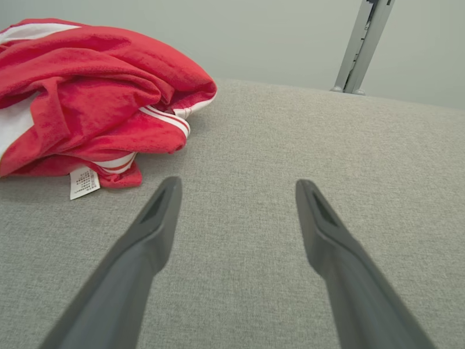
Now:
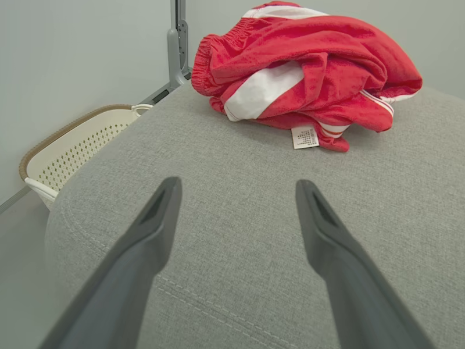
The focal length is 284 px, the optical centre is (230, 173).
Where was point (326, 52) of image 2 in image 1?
[58, 75]
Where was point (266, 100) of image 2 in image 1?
out of view
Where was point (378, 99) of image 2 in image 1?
[166, 114]
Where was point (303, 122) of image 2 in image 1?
[74, 164]
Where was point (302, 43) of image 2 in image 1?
[27, 71]
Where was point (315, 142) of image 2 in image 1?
[95, 185]
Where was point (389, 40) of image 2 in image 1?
[154, 45]
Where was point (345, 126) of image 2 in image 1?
[126, 156]
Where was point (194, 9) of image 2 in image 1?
hidden
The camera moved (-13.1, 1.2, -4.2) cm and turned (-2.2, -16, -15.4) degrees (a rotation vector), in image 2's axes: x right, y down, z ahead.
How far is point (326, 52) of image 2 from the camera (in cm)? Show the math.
In image 1: (58, 75)
Lens distortion: small
With the camera's turn undone = (58, 75) rotated by (2.2, 16, 15.4) degrees = (180, 45)
Shift in x = 180 - 326 = -146 px
Pixels from centre = 180 - 230 = -50 px
Depth = (focal length * move right - pixels from centre * move ahead) / shift = (284 * (-13.1) - (-50) * (-4.2)) / (-146) = (-3720.4 - 210) / (-146) = -3930.4 / (-146) = 26.9 cm
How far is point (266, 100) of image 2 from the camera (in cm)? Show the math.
In image 1: out of view, so can't triangulate
Depth by eye: about 27.2 cm
